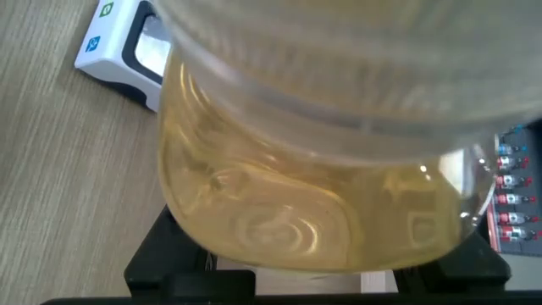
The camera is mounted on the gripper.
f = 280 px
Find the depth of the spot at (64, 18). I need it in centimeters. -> About 27.5 cm
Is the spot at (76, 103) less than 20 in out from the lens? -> Yes
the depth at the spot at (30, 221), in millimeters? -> About 241 mm
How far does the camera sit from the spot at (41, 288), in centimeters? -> About 24.6 cm
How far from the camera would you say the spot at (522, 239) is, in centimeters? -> About 149.2 cm
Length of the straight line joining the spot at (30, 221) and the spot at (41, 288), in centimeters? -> About 6.2 cm
